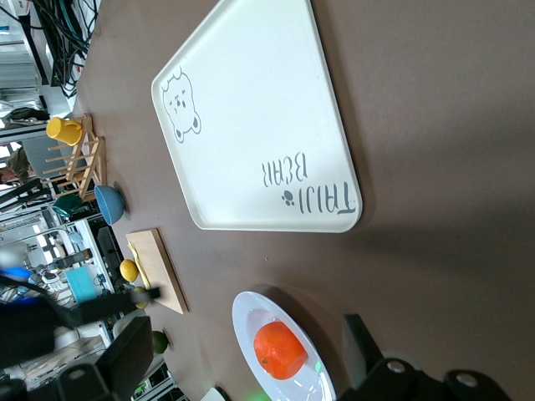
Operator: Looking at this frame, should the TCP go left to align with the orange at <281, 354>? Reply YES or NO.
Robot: NO
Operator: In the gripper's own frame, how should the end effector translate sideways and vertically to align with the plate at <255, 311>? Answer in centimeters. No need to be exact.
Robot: It's 1 centimeter left and 14 centimeters down.
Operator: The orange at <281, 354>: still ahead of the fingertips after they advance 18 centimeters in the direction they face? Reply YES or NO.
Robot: YES
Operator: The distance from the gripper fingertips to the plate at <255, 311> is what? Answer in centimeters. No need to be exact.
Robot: Around 34 centimeters to the plate at <255, 311>.
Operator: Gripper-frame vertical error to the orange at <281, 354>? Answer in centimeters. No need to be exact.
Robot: Shift 17 centimeters down.
